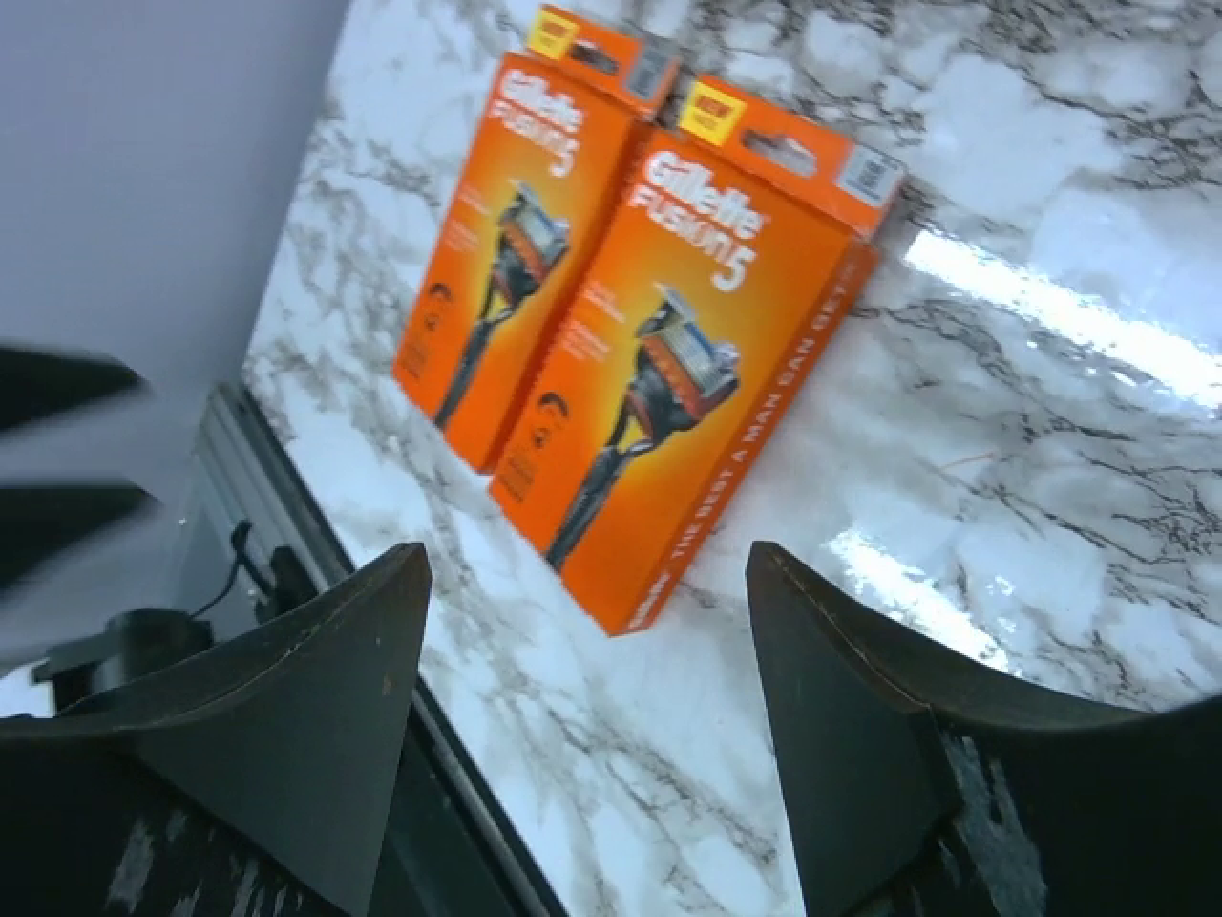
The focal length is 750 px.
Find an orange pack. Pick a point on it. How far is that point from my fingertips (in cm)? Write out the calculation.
Where the fingertips would meet: pixel (585, 562), depth ≈ 14.9 cm
Orange pack: pixel (732, 262), depth ≈ 26.6 cm
Ahead = object depth − fingertip depth = 26.6 − 14.9 = 11.7 cm
Right of the fingertips ≈ 4.7 cm
Down from the fingertips ≈ -9.0 cm
Straight-line distance = √(ahead² + right² + down²) = √(11.7² + 4.7² + (-9.0)²) = 15.5 cm
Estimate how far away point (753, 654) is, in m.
0.28
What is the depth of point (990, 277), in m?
0.23
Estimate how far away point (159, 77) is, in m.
0.49
